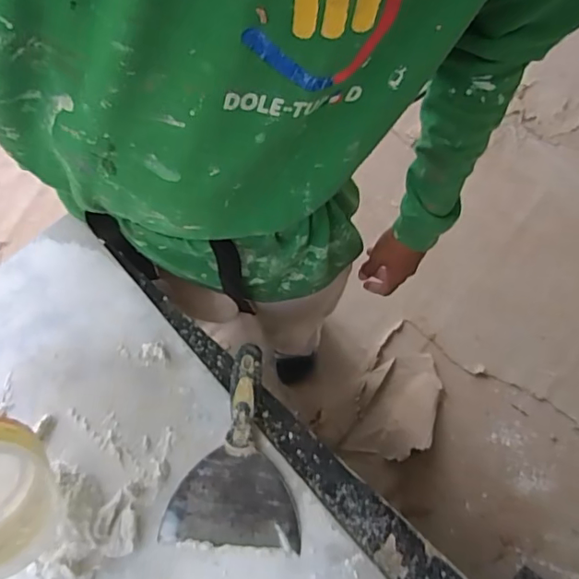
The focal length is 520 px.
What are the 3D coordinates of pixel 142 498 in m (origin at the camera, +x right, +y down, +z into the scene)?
(-0.154, 0.219, 0.547)

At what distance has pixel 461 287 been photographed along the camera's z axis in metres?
1.420

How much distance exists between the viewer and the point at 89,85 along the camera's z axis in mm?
288

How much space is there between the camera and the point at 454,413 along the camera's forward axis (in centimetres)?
133.5

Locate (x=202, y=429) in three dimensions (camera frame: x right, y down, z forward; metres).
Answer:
(-0.094, 0.151, 0.566)

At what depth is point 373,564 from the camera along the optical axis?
0.541 m

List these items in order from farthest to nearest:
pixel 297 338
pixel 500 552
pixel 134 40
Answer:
pixel 500 552 > pixel 297 338 > pixel 134 40

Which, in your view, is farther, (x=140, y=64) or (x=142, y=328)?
(x=142, y=328)

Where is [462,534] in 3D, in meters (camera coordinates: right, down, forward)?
(0.418, 0.592, 1.263)

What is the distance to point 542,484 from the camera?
1293mm

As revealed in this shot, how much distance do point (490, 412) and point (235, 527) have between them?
0.991 meters

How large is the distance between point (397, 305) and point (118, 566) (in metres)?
1.020

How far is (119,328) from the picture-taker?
592 millimetres

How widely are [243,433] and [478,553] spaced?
98.0 centimetres

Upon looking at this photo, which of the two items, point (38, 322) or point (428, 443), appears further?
point (428, 443)

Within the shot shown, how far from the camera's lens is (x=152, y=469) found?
1.813 ft

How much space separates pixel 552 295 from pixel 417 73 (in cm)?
127.3

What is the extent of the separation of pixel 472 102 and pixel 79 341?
0.476m

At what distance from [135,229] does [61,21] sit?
26.3 cm

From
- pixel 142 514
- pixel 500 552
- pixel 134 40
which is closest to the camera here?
pixel 134 40

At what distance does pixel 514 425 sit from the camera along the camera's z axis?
52.76 inches

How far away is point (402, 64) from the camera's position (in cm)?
29.4

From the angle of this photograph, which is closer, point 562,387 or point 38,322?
point 38,322
